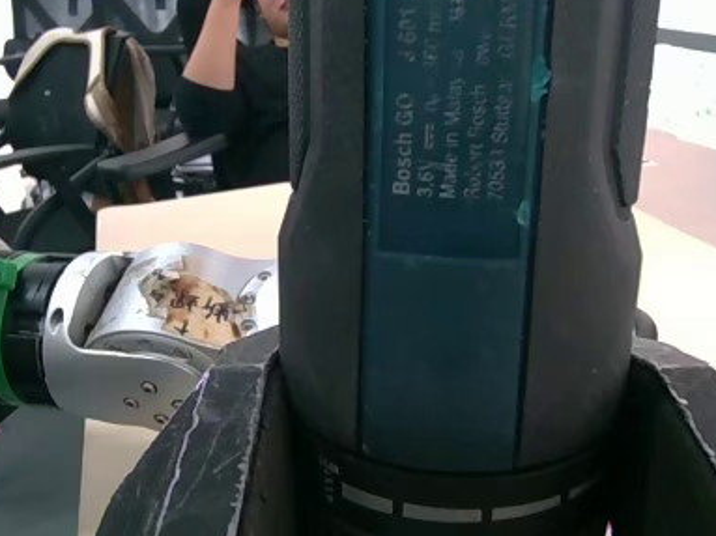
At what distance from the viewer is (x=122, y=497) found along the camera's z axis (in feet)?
0.21

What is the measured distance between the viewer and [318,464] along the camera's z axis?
0.250ft

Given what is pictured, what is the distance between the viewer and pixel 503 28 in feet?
0.19

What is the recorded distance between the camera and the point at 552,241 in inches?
2.47

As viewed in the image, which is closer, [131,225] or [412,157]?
[412,157]

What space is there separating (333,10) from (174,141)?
4.547 ft

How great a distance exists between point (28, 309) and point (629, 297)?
0.23 meters

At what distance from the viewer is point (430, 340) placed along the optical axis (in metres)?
0.07

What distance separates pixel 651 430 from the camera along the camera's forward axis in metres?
0.07

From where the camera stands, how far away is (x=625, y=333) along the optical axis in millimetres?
70

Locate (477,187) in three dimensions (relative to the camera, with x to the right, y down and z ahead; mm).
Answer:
(10, -7, 62)

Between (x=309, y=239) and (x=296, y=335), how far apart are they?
0.01 m

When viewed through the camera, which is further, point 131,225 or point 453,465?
point 131,225

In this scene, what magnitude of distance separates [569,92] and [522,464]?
0.04 m

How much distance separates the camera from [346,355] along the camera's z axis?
70mm

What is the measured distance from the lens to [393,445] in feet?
0.23

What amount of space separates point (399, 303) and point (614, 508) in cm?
3.8

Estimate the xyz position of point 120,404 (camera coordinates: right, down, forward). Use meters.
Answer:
(-0.078, 0.045, 0.247)

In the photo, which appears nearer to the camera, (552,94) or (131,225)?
(552,94)

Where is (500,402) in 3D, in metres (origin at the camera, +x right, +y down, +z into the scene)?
(0.013, 0.012, 0.067)

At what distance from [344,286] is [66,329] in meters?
0.20
